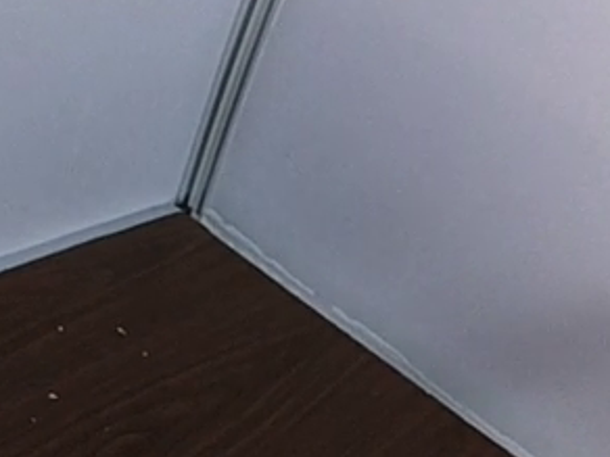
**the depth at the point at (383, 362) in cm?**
about 75.0 centimetres

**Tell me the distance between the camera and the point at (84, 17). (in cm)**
about 62.4 centimetres

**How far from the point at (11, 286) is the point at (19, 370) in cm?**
about 11.2 centimetres

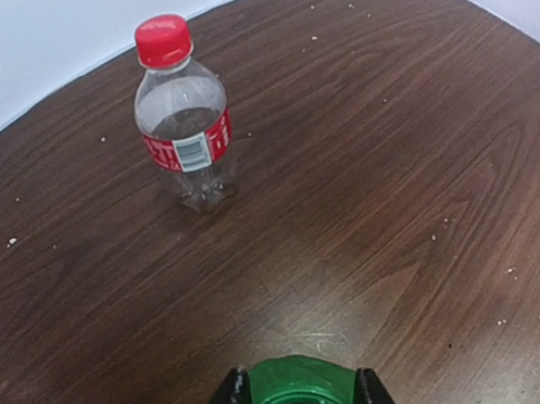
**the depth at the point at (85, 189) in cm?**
about 31.8 centimetres

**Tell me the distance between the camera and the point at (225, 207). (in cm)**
about 30.1 centimetres

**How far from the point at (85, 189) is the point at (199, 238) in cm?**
about 13.0 centimetres

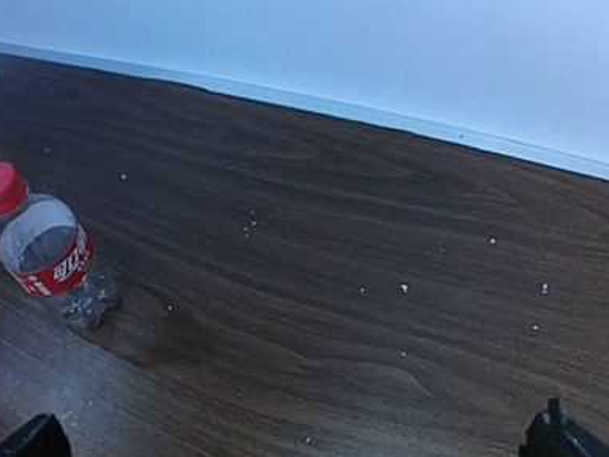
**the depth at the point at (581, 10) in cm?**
about 36.1 centimetres

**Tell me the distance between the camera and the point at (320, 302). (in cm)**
about 40.4 centimetres

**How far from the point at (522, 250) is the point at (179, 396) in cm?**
about 28.8 centimetres

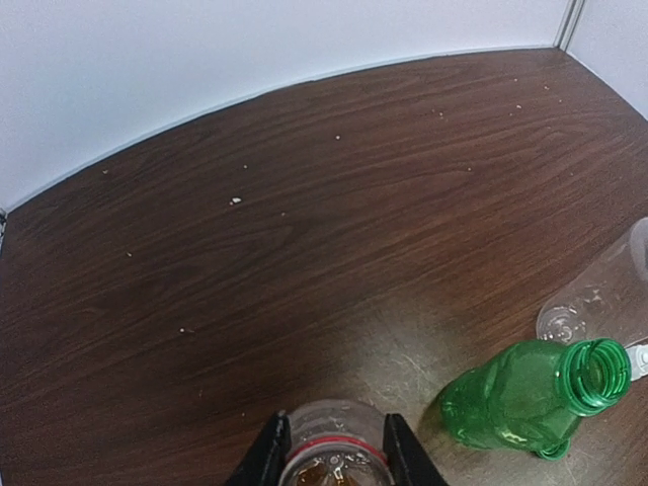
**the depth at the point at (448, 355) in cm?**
about 25.3 centimetres

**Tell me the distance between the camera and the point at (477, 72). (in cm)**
about 46.1 centimetres

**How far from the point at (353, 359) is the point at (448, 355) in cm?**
about 7.6 centimetres

